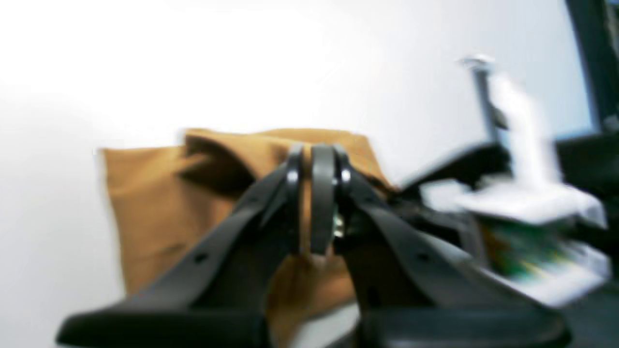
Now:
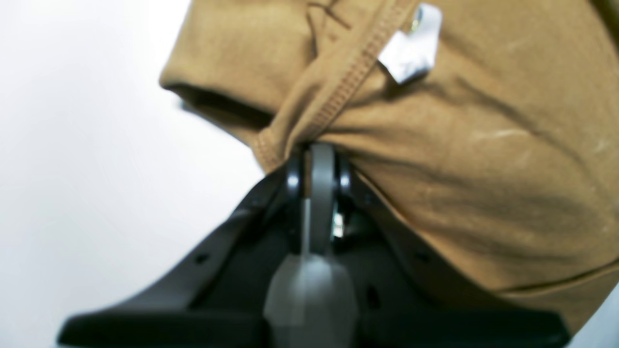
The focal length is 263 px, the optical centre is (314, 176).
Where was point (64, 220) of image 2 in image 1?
out of view
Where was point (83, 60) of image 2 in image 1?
out of view
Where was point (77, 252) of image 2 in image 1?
out of view
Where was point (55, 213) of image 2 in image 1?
out of view
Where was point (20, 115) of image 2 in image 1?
out of view
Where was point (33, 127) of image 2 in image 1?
out of view
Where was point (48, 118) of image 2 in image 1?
out of view
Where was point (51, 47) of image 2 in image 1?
out of view
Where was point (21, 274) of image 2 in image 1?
out of view
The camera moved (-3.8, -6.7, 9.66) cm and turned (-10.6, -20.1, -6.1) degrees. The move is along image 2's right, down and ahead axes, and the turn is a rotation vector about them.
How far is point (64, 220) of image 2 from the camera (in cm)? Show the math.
Match in image 1: out of view, so can't triangulate
Depth by eye ≈ 10.8 cm
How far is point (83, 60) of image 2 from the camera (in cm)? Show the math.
Match in image 1: out of view, so can't triangulate
Depth by eye ≈ 9.8 cm
